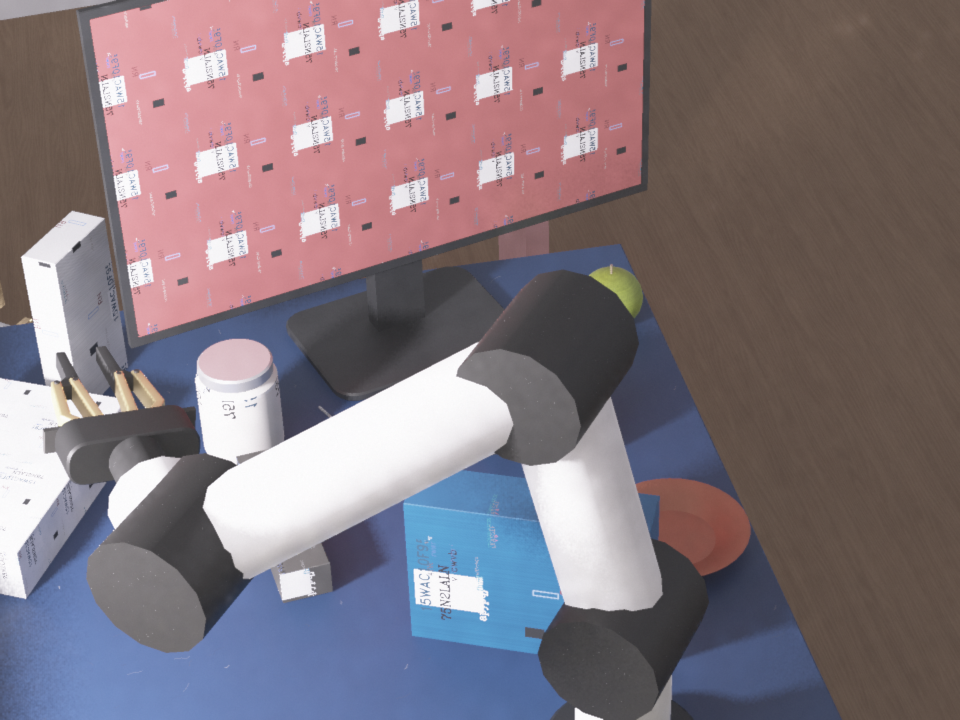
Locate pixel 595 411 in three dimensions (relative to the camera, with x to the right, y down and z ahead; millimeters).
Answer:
(83, 37, 1503)

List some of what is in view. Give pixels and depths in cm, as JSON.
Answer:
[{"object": "monitor", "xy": [352, 158], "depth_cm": 209.3}, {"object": "jar", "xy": [238, 399], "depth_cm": 202.4}]

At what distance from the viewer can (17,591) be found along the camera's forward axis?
1.929m

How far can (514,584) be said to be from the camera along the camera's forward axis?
1.811 metres

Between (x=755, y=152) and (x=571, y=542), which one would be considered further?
(x=755, y=152)

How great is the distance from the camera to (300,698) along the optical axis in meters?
1.820

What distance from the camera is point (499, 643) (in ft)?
6.092

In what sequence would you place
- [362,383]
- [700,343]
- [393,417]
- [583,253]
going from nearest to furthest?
[393,417]
[362,383]
[583,253]
[700,343]

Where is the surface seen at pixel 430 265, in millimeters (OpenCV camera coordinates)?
(-87, -166, 3688)

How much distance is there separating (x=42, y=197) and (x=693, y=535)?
88.13 inches

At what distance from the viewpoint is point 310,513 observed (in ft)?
4.911

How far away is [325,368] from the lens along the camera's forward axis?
2190mm

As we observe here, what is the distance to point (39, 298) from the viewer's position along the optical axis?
2079 millimetres

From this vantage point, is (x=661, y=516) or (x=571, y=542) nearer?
(x=571, y=542)

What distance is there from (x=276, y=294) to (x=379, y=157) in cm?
17.5

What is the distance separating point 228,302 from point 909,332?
167.6 cm

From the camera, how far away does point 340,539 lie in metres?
1.986

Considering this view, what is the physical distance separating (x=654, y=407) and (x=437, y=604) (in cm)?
39.7
